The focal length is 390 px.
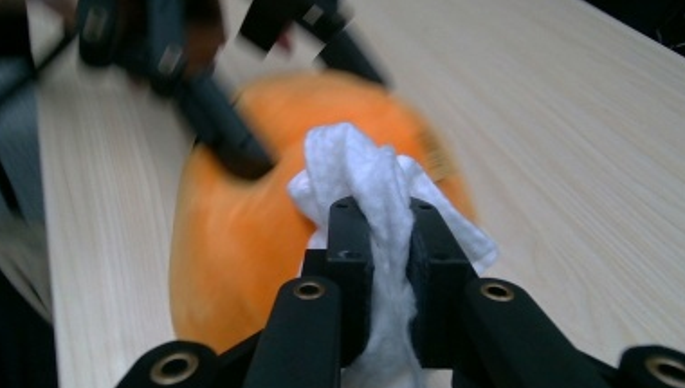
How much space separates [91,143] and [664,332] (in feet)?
1.162

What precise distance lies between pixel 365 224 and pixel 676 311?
22.9cm

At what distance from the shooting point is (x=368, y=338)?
0.078 metres

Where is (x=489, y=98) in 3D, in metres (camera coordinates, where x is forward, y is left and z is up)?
(0.335, -0.125, 0.081)

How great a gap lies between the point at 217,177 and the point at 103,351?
4.51 inches

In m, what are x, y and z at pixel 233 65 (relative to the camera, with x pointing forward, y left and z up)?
(0.327, 0.091, 0.107)

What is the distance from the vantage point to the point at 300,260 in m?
0.100

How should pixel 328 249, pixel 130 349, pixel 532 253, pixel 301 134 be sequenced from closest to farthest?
pixel 328 249 < pixel 301 134 < pixel 130 349 < pixel 532 253

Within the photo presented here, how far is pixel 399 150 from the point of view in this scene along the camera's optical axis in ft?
0.413

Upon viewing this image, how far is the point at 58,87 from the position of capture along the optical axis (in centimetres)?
28.7

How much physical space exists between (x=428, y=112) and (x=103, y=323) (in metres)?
0.255

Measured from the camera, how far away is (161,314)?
0.606 ft

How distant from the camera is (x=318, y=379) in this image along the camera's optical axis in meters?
0.049

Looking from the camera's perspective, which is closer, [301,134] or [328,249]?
[328,249]

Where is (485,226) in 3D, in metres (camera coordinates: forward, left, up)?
(0.241, -0.088, -0.020)

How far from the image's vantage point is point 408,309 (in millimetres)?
82

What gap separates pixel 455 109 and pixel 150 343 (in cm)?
26.7

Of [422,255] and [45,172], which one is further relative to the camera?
[45,172]

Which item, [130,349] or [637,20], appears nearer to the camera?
[130,349]

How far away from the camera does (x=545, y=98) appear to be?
13.54 inches

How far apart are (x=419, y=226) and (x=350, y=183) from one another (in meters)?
0.021

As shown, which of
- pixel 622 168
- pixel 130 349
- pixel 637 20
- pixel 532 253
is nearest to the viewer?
pixel 130 349

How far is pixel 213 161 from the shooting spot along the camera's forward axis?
121mm
